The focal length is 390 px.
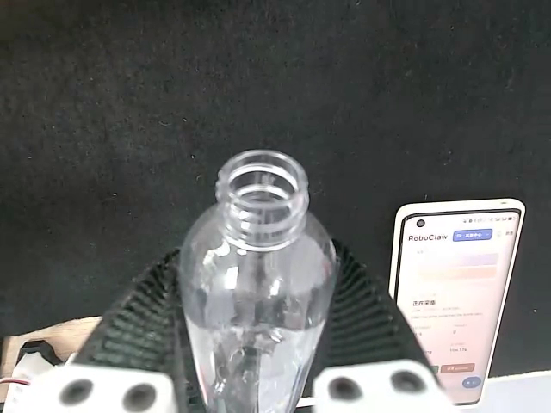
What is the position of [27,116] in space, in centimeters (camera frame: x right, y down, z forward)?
(-12.8, -4.5, 20.8)

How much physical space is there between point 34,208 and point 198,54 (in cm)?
12.9

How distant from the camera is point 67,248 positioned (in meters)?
0.236

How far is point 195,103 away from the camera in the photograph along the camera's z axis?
20.9 centimetres

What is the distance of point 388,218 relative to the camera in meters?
0.239

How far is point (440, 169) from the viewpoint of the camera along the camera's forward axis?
8.98 inches

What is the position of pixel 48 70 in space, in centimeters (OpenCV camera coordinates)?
(-11.3, -6.7, 20.0)

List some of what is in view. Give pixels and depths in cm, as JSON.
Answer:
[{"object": "phone", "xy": [456, 285], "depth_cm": 25.5}]

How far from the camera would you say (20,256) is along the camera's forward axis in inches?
9.28

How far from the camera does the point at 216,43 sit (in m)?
0.199

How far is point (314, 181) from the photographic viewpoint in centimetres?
22.8

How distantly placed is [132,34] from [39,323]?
0.621 ft

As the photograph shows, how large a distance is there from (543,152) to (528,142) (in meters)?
0.012

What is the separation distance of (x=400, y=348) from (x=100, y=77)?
19.0 centimetres

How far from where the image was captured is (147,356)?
8.7cm
